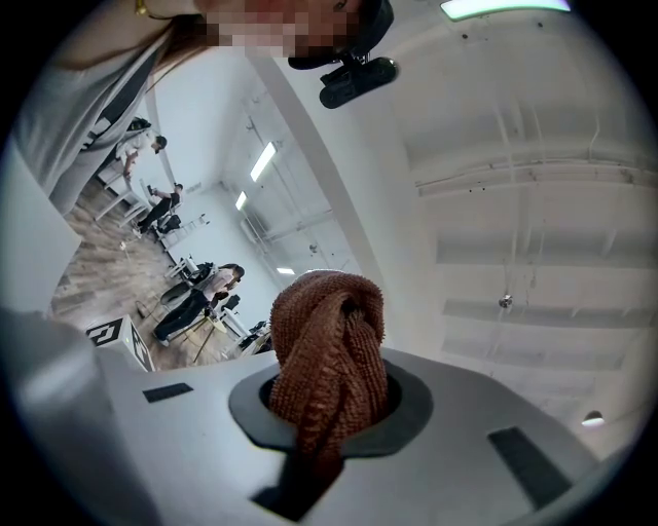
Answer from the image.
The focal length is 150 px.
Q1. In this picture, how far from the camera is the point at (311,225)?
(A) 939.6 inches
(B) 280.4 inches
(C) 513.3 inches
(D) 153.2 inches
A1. D

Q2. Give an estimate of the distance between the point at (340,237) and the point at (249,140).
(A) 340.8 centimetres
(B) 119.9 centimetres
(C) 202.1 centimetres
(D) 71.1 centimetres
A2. A

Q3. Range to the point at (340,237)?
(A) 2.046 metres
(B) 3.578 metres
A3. B

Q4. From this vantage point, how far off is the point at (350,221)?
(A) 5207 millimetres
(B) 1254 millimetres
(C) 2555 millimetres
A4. B

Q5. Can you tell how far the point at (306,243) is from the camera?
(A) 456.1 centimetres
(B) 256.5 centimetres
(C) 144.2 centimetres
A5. A

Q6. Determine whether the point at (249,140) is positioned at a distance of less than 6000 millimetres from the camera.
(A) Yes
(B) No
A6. A

